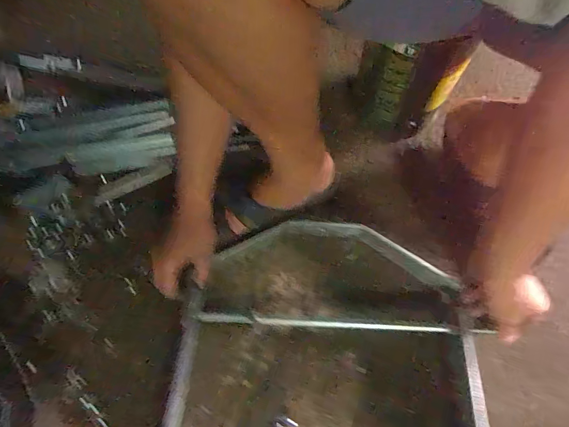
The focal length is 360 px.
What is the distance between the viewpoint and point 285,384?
50.1 cm

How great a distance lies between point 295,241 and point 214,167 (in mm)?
173

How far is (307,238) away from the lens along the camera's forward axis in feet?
1.863

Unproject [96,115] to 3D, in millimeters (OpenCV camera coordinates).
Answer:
(-287, -149, 545)

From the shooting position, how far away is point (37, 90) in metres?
0.460

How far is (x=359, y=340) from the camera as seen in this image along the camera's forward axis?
530 millimetres

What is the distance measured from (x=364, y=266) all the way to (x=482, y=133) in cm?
27.0

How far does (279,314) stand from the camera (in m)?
0.528

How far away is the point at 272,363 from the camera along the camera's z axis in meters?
0.511

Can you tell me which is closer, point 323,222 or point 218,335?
point 218,335

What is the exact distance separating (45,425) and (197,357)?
19.4cm

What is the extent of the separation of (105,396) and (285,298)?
275mm

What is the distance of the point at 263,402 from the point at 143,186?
0.394 m

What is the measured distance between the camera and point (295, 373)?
50.9cm

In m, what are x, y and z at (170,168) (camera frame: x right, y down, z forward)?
(-0.207, -0.081, 0.651)

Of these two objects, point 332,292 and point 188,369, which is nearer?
point 188,369

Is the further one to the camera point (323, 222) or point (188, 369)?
point (323, 222)

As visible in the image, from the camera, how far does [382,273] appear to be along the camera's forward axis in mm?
557

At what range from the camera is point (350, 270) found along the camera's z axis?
0.562 metres

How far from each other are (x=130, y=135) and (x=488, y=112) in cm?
56.0

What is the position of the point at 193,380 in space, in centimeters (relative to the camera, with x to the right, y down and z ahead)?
(-12.0, 22.0, 47.4)
